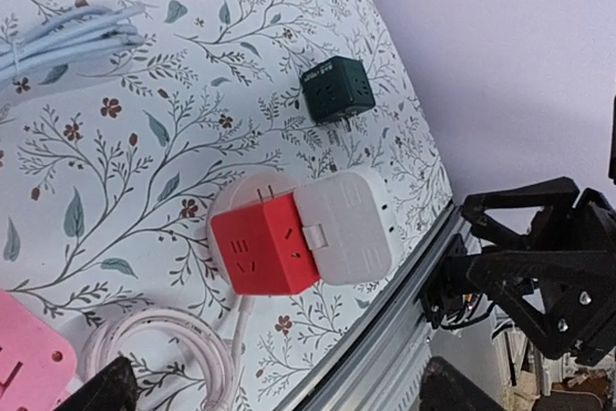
Query: Splitting the photo into two halves along a vertical line through the gripper, is the dark green cube seen at (337, 85) missing from the left or right part?
Options: right | left
Result: left
Query: If a grayscale depth render shows close things white and distant things black, which would be whiter, the dark green cube seen at (337, 85) or the white plug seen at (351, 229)?
Options: the dark green cube | the white plug
Result: the white plug
Query: If a horizontal line swept up the image from its bottom edge, which would it touch first, the dark green cube seen at (337, 85) or the red cube socket?
Options: the dark green cube | the red cube socket
Result: the red cube socket
